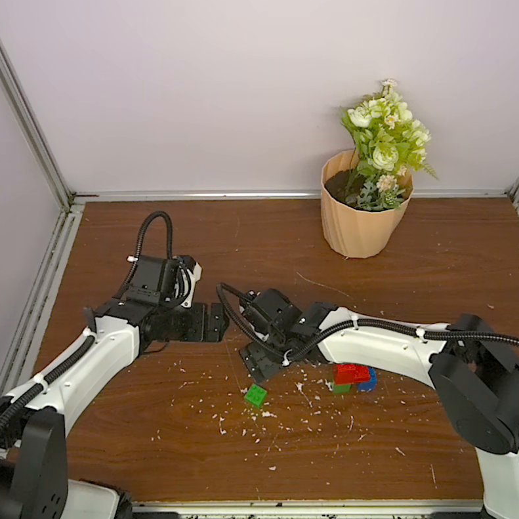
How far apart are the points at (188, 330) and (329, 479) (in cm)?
35.0
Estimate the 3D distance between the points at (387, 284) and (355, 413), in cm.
31.0
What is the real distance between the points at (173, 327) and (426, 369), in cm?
39.5
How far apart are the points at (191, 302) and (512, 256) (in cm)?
79.4
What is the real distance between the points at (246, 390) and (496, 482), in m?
0.45
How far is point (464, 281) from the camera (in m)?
1.07
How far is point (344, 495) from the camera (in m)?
0.79
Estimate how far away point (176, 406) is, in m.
0.89
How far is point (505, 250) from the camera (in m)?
1.13
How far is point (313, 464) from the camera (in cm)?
82.1
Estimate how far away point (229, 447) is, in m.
0.84
